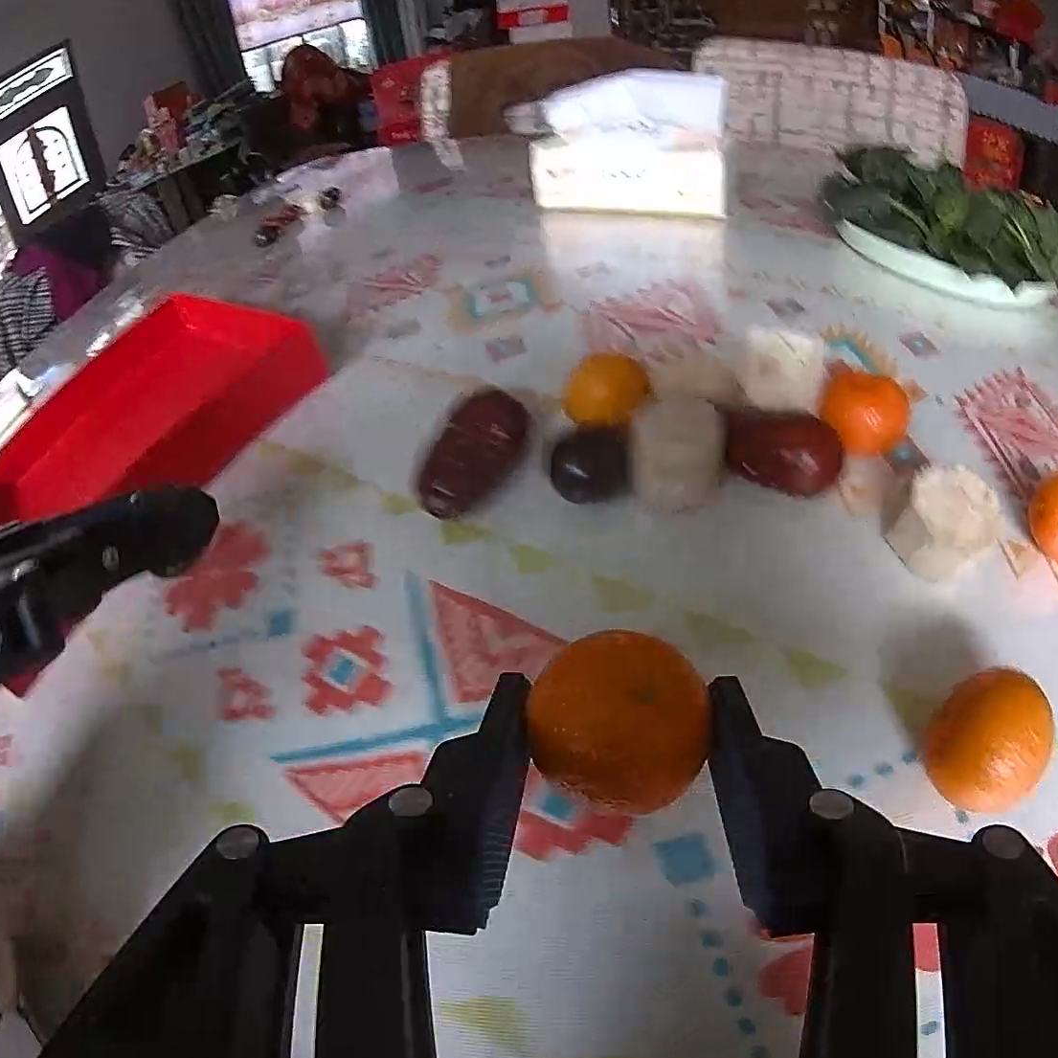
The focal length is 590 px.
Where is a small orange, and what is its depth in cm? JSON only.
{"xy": [619, 705], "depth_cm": 10.2}
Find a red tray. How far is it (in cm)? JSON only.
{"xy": [199, 376], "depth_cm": 28.8}
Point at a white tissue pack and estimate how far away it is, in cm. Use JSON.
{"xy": [635, 139], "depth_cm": 33.3}
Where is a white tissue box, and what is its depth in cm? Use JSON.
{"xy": [582, 173], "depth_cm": 35.3}
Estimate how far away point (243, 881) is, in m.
0.057
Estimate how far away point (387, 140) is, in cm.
220.1
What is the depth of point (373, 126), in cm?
268.5
